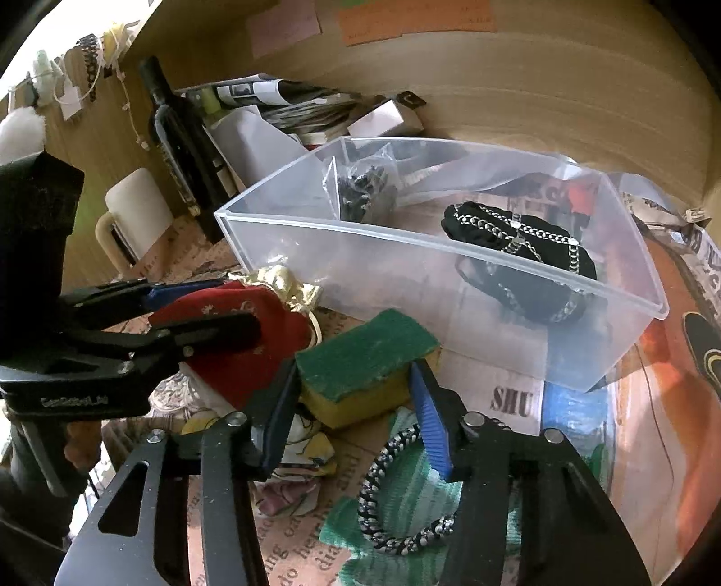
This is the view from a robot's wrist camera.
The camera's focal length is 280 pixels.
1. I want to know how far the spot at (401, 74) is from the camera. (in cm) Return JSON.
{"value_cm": 27.1}
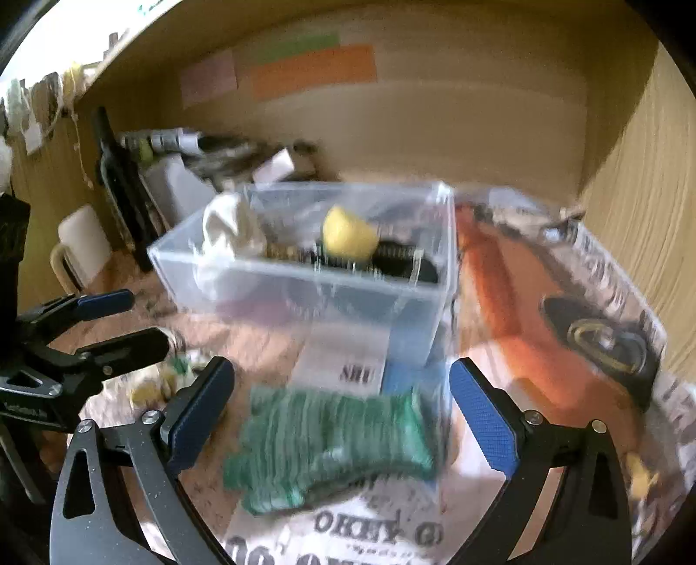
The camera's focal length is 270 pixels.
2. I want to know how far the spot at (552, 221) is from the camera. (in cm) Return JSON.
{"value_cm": 30.7}
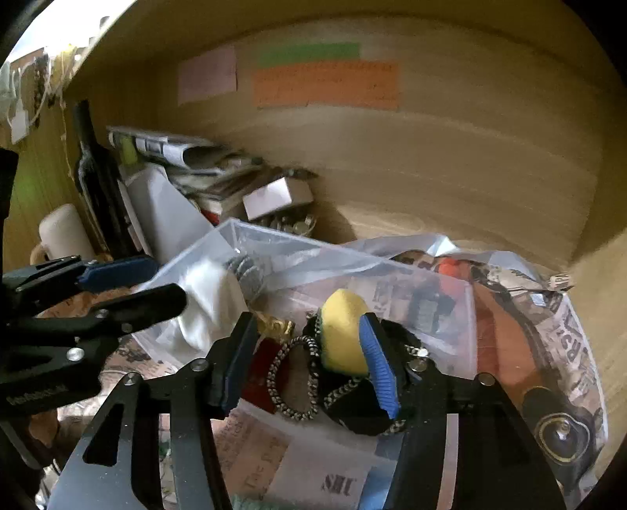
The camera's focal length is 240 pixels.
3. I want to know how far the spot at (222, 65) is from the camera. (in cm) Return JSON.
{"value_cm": 27.1}
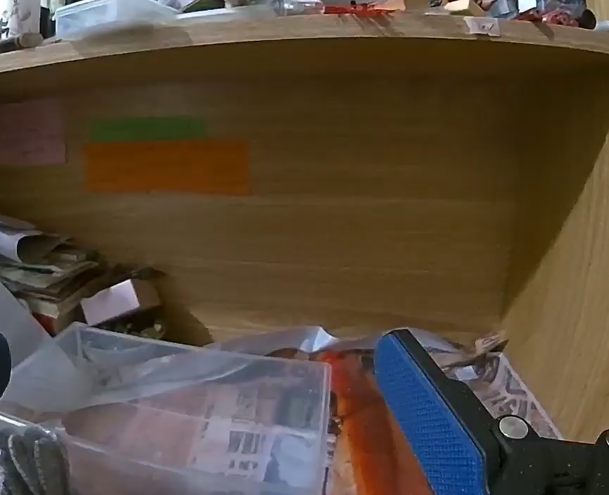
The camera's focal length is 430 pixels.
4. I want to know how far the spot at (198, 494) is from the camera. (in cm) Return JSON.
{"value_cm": 23.9}
